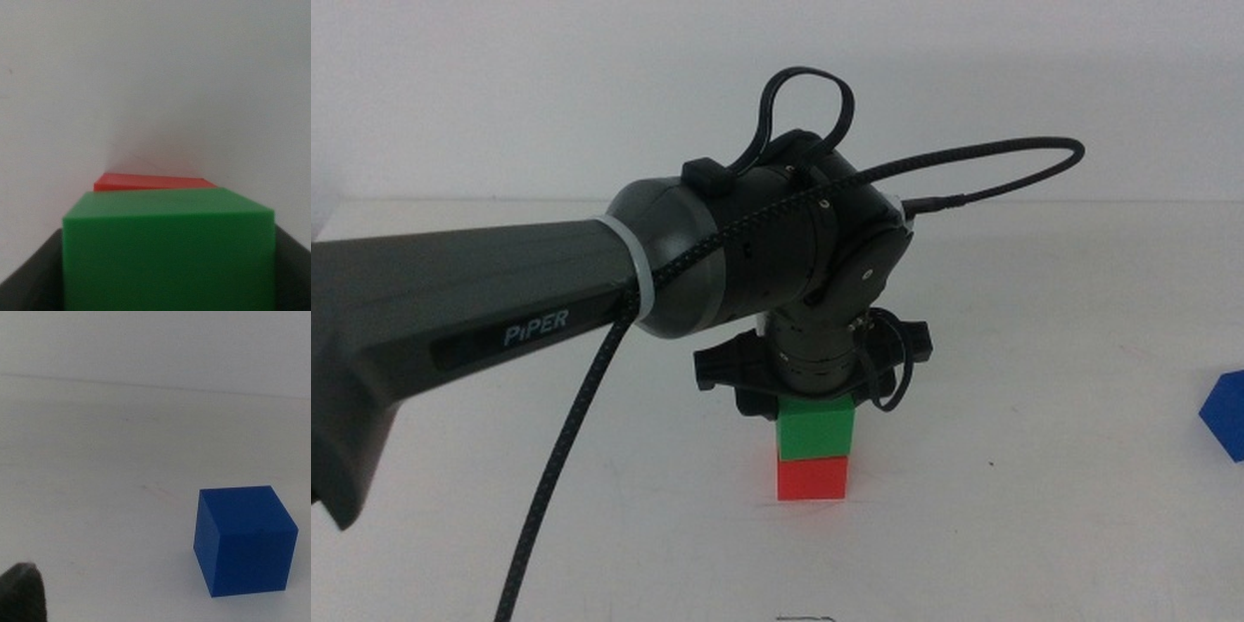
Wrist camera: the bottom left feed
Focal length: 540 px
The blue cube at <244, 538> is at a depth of 33 centimetres.
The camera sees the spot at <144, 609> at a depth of 34 centimetres.
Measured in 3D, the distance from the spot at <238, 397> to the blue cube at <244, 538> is 34 centimetres.
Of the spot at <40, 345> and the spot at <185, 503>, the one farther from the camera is the spot at <40, 345>.
